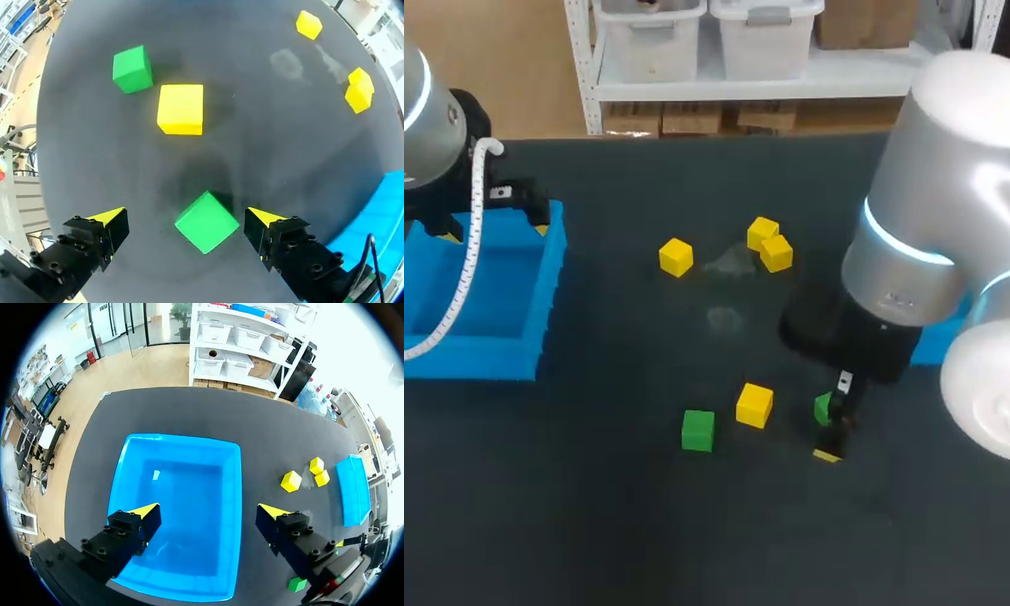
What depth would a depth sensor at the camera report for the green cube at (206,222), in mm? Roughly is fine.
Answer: 88 mm
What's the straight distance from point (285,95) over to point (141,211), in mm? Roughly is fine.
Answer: 164 mm
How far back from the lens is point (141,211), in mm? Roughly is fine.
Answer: 122 mm
